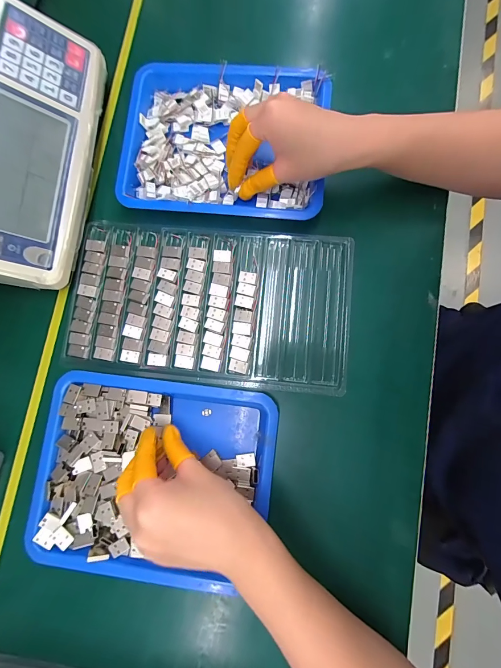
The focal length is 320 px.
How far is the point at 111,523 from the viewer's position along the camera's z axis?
28.9 cm

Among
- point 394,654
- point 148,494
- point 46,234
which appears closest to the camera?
point 148,494

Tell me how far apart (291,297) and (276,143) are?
0.467 ft

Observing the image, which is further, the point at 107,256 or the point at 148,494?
the point at 107,256

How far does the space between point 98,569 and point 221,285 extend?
0.284m

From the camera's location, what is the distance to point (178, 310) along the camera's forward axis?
1.089 ft

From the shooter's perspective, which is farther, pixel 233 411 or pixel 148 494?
pixel 233 411

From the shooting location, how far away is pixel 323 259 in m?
0.338

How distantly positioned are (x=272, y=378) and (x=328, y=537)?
0.156 metres

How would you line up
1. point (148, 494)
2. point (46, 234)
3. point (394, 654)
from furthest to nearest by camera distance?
point (46, 234) → point (394, 654) → point (148, 494)

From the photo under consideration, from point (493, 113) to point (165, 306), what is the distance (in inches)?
13.90

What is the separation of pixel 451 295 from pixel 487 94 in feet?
2.661

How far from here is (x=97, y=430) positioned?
30.5 cm

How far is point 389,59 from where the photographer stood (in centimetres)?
36.9

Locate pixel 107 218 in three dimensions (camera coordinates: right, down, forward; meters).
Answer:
(-0.160, -0.129, 0.357)

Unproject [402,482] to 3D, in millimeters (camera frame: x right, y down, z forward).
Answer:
(145, 143, 305)

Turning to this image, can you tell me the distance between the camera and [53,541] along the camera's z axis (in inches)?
11.28

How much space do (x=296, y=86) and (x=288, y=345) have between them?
11.34 inches

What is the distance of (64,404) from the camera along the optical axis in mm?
305

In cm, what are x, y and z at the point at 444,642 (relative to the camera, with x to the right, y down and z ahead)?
(57.0, 90.7, 93.5)

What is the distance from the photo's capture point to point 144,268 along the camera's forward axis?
34.1 cm

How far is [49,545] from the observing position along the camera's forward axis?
0.285 m
